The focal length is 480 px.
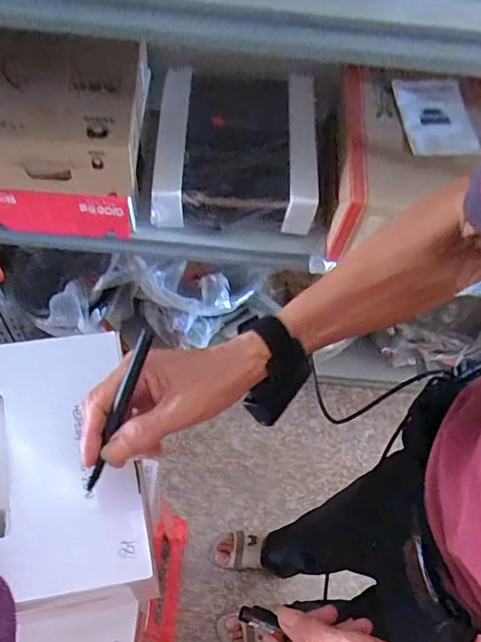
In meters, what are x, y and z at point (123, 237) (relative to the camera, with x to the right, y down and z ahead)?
(-0.265, -0.139, 1.093)

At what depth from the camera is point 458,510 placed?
0.38 metres

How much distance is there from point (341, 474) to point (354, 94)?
92.1 cm

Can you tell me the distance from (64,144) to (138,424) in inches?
29.30

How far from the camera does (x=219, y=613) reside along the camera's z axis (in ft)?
3.54

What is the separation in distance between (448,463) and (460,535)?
6.4 cm

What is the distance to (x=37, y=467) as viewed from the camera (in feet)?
1.26

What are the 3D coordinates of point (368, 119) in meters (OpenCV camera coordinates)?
(0.246, -0.361, 1.180)

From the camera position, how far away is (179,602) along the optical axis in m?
1.08

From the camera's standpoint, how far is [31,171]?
95.2 centimetres

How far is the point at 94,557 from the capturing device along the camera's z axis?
34.2 centimetres

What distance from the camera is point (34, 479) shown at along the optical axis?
1.239 feet

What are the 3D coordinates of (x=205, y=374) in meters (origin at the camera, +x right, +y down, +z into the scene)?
(-0.029, 0.050, 0.357)

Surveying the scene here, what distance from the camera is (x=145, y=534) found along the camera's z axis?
35.9cm

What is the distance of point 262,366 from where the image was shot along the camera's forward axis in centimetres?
38.5

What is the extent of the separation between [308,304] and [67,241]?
82.7 centimetres

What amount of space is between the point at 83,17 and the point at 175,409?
648 mm
